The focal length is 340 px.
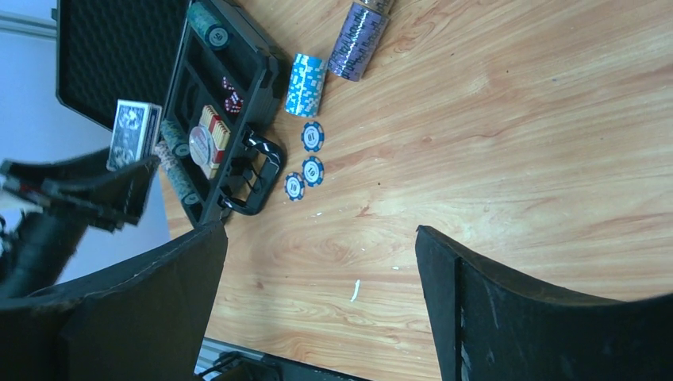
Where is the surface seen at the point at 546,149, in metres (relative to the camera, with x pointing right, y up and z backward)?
(0.166, 0.030, -0.262)

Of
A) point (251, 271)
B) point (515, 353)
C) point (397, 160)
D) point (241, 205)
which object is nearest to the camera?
point (515, 353)

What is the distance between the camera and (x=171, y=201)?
0.777 m

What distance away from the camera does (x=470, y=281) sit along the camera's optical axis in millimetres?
88

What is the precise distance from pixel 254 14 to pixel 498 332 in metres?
0.530

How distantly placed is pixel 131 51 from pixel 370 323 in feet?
1.922

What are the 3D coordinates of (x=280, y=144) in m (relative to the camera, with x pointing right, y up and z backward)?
(-0.074, 0.063, -0.483)

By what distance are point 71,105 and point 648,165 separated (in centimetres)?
83.7

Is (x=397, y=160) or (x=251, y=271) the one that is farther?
(x=251, y=271)

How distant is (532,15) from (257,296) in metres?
0.520

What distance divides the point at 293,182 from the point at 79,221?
9.61 inches

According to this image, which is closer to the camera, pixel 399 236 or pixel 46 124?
pixel 399 236

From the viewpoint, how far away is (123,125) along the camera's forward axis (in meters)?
0.417

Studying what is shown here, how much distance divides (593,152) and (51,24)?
957 millimetres

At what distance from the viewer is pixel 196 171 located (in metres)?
0.594

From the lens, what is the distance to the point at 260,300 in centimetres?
56.3

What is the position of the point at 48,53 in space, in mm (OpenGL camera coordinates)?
(-617, 293, -732)

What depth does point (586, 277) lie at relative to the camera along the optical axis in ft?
0.829

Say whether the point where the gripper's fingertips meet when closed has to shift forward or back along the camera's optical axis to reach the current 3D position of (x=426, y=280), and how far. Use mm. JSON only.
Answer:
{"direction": "back", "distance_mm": 19}

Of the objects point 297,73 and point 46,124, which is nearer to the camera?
point 297,73

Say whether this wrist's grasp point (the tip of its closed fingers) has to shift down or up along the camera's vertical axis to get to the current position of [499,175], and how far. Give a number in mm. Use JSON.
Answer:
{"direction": "up", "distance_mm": 29}

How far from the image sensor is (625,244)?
9.28 inches

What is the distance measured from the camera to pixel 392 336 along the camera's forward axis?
384 mm

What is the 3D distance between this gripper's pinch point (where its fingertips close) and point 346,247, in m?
0.275

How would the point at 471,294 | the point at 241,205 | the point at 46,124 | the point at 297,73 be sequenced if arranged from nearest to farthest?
1. the point at 471,294
2. the point at 297,73
3. the point at 241,205
4. the point at 46,124

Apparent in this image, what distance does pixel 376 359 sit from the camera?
40.4 cm

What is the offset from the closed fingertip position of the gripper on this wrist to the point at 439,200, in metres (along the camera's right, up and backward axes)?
(0.108, 0.007, -0.179)
